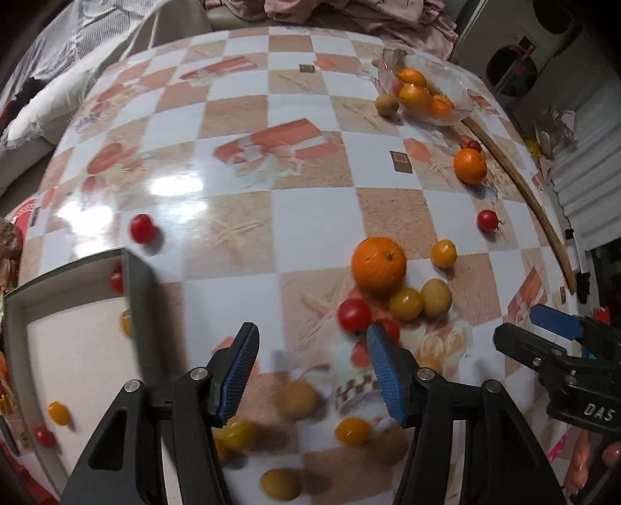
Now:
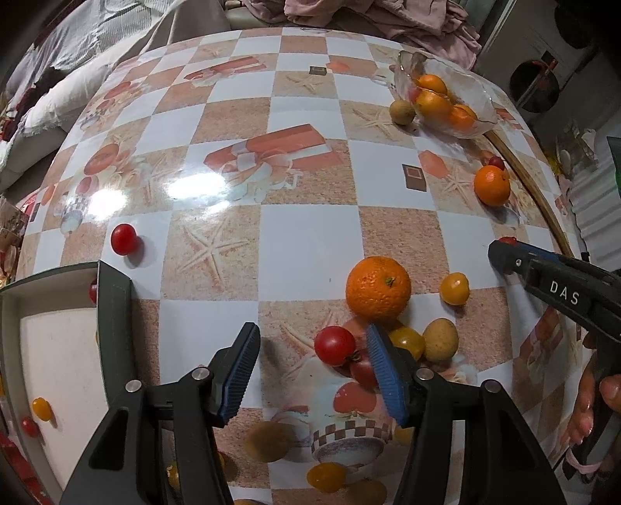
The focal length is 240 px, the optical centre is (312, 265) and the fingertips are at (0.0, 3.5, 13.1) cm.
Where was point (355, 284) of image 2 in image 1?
[360, 262]
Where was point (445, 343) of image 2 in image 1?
[440, 299]
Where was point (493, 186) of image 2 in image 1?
[471, 166]
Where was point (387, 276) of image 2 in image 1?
[386, 252]
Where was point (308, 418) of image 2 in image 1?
[330, 375]
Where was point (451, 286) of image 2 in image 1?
[441, 251]
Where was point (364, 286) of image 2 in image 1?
[368, 264]
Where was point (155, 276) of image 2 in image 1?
[176, 260]
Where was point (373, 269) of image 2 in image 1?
[374, 249]
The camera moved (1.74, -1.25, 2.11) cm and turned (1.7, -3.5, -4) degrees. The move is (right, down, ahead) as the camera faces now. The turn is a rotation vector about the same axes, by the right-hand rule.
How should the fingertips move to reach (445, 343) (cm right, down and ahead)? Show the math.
In image 1: (440, 299)
Lens distortion: too large to triangulate
Depth ≈ 11.6 cm
Right of the camera ≈ 7.5 cm
Down from the camera ≈ 4.4 cm
Offset = (right, down, depth) − fingertips = (7.5, 4.4, 11.6) − (0.0, 3.5, 13.1) = (7.5, 0.9, -1.5) cm
Between the fingers? no
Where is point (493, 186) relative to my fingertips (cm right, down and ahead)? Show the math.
In image 1: (471, 166)
Lens distortion: too large to triangulate
Depth ≈ 15.4 cm
Right of the camera ≈ 15.5 cm
Down from the camera ≈ -6.7 cm
Offset = (right, down, depth) − fingertips = (15.5, -6.7, 15.4) − (0.0, 3.5, 13.1) = (15.5, -10.2, 2.3) cm
Between the fingers? no
